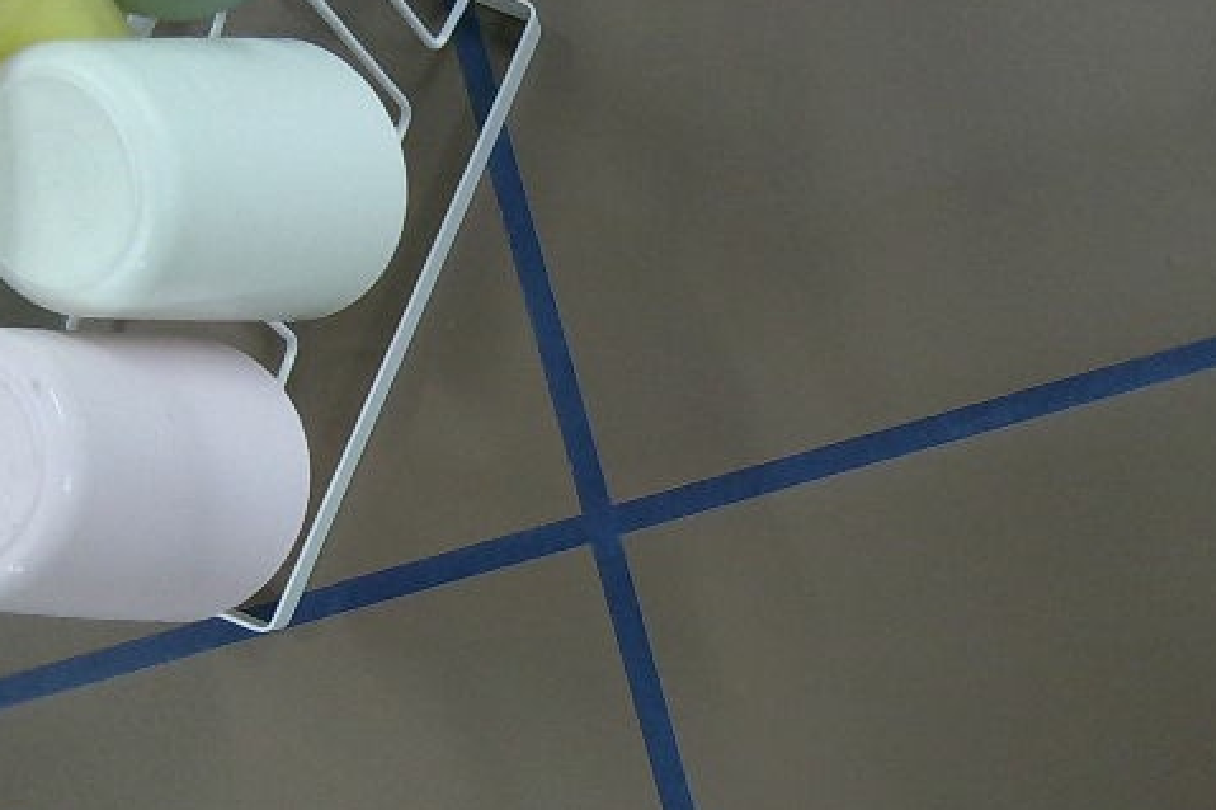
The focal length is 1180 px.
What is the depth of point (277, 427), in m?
0.304
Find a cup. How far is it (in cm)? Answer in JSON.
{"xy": [29, 471], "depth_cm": 23.7}
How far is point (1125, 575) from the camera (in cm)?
38.3
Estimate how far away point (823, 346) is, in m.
0.396
